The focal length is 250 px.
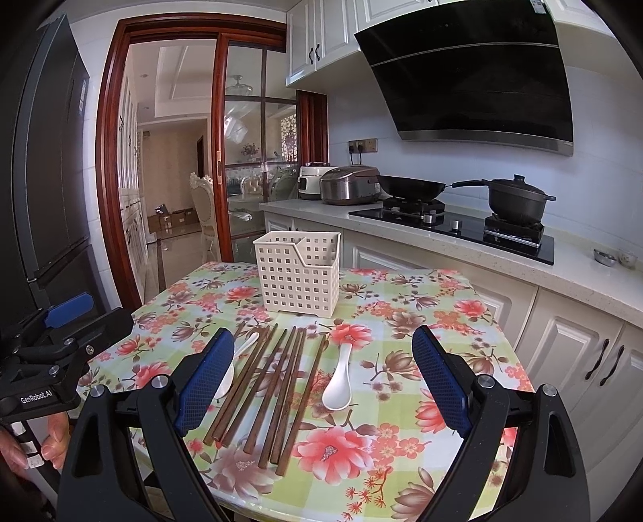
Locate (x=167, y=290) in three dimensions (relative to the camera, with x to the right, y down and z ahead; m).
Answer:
(-0.429, 0.069, 0.587)

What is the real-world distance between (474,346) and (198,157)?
650.2 cm

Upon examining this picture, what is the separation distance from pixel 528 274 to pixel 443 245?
0.840 ft

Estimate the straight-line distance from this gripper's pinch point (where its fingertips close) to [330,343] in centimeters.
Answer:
28.5

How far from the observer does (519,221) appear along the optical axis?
605 millimetres

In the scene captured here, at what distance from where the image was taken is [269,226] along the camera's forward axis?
1550 mm

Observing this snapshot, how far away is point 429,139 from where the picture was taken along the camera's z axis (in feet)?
3.413

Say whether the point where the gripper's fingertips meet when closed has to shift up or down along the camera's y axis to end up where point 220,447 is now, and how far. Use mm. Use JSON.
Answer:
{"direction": "down", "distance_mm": 172}

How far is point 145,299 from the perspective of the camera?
1968 mm

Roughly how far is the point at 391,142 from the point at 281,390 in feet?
4.709

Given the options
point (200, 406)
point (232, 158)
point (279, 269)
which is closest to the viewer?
point (200, 406)

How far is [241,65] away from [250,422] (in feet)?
6.477

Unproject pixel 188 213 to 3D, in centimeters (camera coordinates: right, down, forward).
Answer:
(-321.4, -124.2, 521.9)

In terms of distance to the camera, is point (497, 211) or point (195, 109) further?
point (195, 109)

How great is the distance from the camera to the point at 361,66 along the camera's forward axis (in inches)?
41.08

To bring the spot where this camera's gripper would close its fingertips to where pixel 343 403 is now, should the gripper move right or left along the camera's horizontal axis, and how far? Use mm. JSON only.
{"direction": "right", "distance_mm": 23}

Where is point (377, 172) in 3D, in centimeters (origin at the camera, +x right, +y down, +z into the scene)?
(30.1, -52.3, 130.1)

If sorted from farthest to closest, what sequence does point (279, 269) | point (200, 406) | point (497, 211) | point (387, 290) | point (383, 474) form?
point (497, 211), point (387, 290), point (279, 269), point (383, 474), point (200, 406)

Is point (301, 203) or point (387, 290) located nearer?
point (387, 290)

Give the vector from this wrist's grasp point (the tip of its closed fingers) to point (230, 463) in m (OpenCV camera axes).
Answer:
(-0.102, 0.179, 0.062)

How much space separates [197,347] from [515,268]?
706 millimetres

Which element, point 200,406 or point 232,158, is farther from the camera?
point 232,158

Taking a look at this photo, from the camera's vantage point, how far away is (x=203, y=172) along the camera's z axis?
16.260ft

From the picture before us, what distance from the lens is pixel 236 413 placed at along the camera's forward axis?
0.856 ft

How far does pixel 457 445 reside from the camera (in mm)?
197

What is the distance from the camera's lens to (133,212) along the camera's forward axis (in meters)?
2.080

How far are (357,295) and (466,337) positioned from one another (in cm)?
25.8
